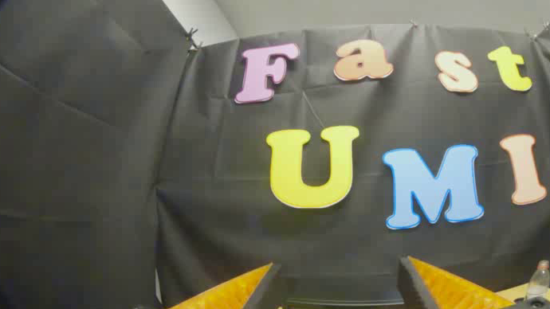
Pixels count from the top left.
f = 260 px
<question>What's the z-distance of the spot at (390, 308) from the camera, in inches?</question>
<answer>16.7in</answer>
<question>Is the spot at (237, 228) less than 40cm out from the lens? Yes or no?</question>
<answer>No</answer>
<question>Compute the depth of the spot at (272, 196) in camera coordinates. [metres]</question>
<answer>0.942m</answer>
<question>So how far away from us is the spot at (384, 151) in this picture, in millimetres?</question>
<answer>887mm</answer>
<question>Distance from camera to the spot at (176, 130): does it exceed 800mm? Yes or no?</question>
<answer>Yes</answer>
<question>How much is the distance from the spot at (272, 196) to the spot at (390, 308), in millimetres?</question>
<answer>612mm</answer>
